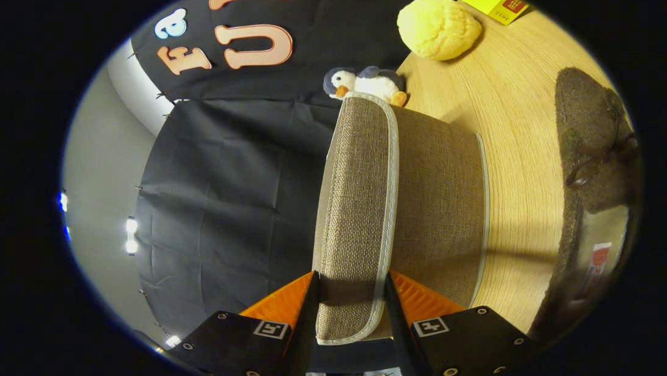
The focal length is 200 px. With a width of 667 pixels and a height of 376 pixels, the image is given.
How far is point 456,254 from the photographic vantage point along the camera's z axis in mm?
157

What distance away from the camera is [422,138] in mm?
170

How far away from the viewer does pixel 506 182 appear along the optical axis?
0.514 feet

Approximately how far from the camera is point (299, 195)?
0.90 m

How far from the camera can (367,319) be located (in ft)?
0.38

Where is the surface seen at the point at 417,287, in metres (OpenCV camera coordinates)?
(0.050, 0.072, 0.102)

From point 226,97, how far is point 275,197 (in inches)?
29.10

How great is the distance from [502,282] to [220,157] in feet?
3.76

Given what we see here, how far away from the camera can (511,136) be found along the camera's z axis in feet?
0.49

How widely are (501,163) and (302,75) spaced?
0.83 metres

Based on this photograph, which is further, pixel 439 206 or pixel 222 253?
pixel 222 253

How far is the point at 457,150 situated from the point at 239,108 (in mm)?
1103

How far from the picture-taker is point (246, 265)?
79.5 centimetres

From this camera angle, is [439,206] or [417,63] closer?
[439,206]

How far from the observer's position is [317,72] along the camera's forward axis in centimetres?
69.1

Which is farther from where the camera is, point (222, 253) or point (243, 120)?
point (243, 120)

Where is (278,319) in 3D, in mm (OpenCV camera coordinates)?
(-29, 74, 76)
